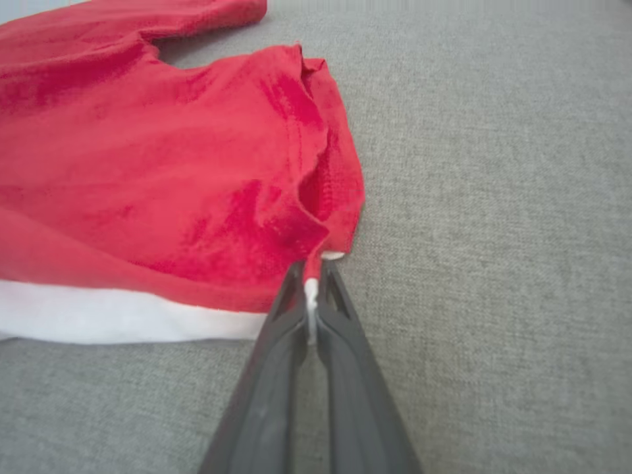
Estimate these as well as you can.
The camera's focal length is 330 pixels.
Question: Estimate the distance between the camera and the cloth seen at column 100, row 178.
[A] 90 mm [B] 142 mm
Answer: B

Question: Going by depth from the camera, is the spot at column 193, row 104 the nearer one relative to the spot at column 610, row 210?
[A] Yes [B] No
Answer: B

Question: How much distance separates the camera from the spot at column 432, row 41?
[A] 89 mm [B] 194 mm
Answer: B

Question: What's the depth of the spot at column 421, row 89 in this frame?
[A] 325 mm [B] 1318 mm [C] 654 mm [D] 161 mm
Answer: D

